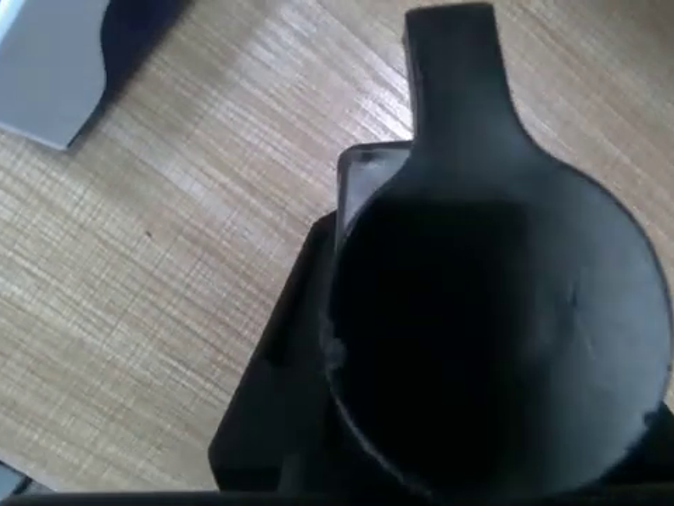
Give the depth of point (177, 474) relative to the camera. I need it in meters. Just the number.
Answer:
0.192
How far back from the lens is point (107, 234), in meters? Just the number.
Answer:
0.179
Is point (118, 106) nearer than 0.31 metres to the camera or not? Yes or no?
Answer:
yes
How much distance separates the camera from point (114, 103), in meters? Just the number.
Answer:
0.174
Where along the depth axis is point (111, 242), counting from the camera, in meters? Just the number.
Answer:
0.180
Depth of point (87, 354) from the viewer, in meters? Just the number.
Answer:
0.184
